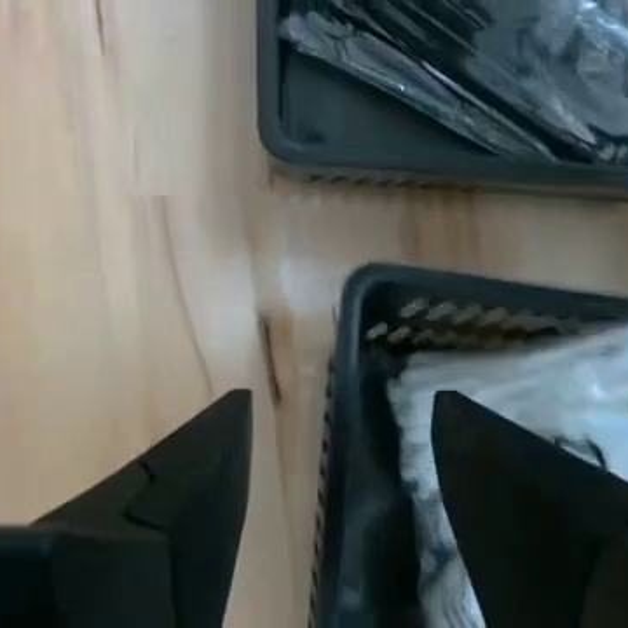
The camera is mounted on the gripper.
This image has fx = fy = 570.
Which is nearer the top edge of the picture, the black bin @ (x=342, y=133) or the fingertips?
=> The black bin @ (x=342, y=133) is closer to the top edge than the fingertips.
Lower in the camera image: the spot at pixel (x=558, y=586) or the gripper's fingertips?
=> In the camera image, the spot at pixel (x=558, y=586) appears lower than the gripper's fingertips.
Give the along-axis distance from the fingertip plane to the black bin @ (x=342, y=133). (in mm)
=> I'd say 87 millimeters.
